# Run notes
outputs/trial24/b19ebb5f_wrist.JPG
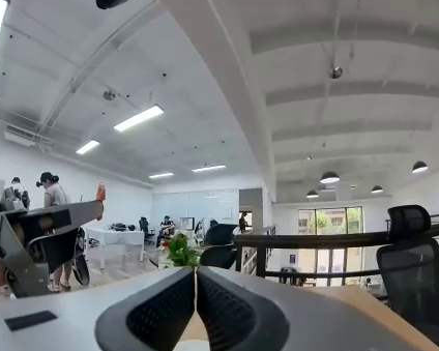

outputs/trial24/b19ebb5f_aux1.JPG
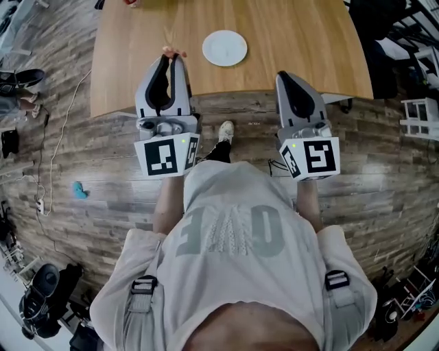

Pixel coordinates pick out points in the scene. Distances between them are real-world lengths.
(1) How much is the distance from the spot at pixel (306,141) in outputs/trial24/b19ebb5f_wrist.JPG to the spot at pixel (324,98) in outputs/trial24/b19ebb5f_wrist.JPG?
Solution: ~1.82 m.
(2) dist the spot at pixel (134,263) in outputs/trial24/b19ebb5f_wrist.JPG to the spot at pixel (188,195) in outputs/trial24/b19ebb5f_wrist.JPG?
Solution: ~3.50 m.
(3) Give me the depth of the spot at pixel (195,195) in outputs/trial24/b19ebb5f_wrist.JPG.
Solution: ~6.18 m.
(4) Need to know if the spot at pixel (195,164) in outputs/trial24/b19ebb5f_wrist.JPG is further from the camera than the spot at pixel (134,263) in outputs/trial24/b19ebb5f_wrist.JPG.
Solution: Yes.
